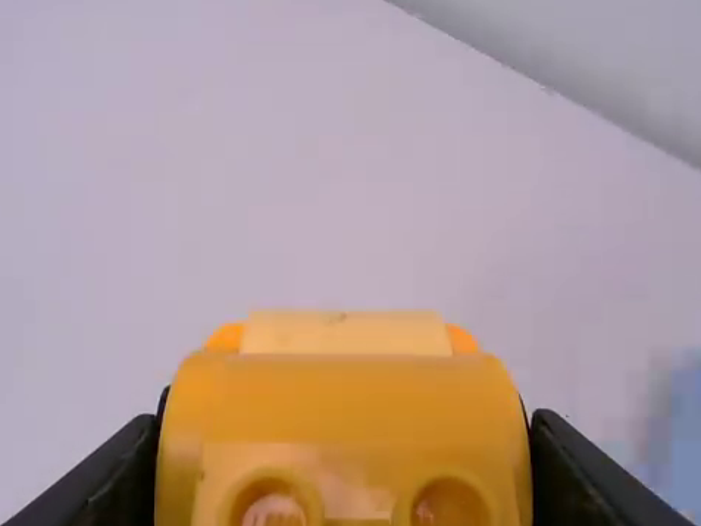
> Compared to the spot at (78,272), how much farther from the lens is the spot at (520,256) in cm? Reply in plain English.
Just about 5.5 centimetres.
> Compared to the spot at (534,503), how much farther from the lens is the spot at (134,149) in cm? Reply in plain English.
Just about 19.6 centimetres.
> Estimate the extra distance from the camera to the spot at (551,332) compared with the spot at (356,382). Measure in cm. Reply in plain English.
Around 20.0 centimetres, I think.
